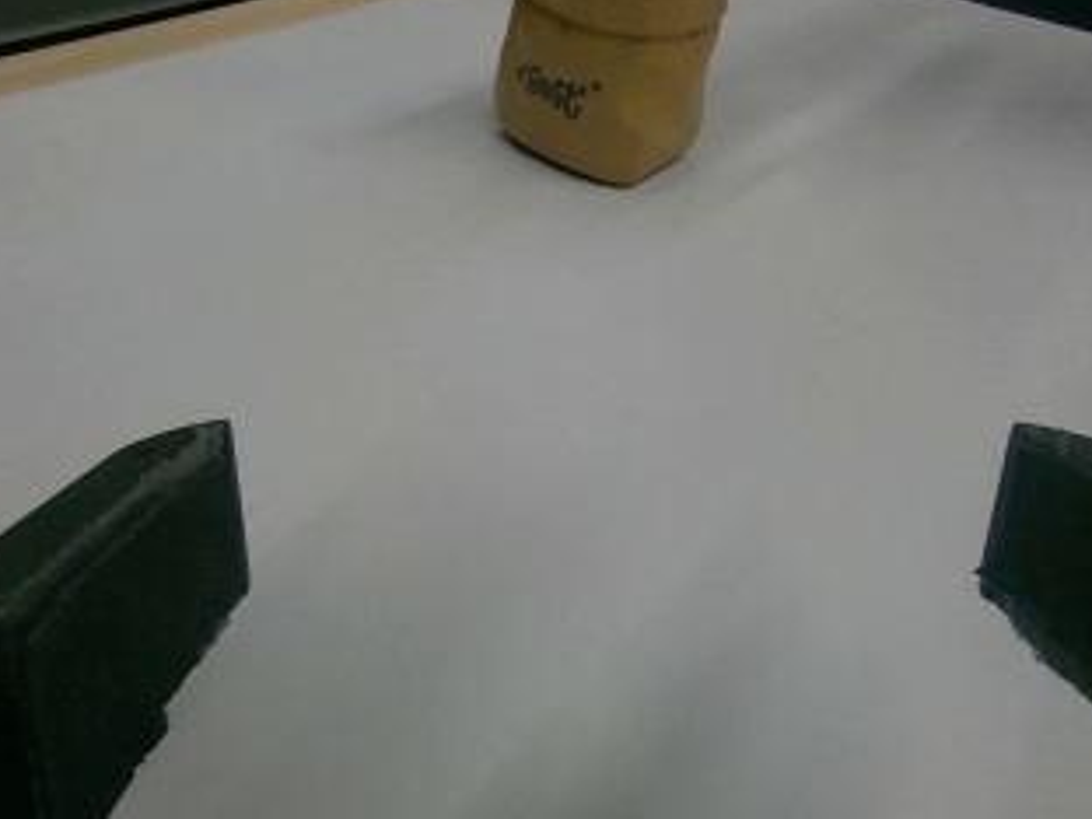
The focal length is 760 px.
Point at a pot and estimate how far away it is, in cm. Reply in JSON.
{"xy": [610, 75], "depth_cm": 27.2}
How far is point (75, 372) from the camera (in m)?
0.208
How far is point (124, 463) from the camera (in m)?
0.077
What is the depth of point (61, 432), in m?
0.193
